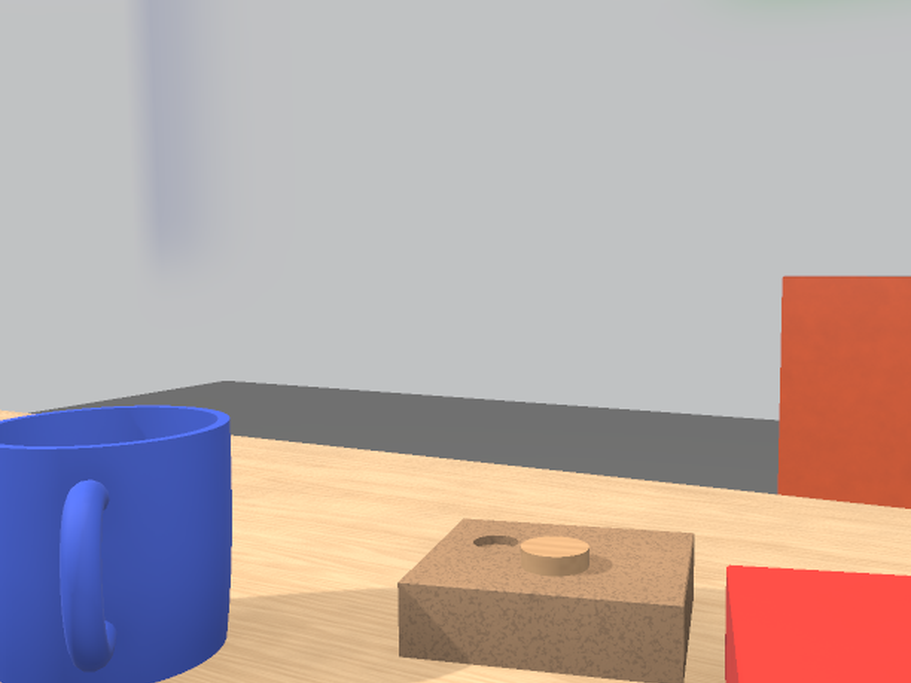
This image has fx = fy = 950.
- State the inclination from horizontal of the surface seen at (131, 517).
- 89 deg
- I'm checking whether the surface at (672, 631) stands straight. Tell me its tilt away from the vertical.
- 0 deg
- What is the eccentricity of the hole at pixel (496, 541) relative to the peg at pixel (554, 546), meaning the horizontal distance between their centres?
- 0.032m
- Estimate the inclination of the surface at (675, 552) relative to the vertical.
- 90 deg
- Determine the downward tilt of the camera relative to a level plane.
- 5 deg
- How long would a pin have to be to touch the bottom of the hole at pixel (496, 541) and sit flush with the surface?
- 0.003m
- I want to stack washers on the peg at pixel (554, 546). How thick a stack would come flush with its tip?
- 0.006m
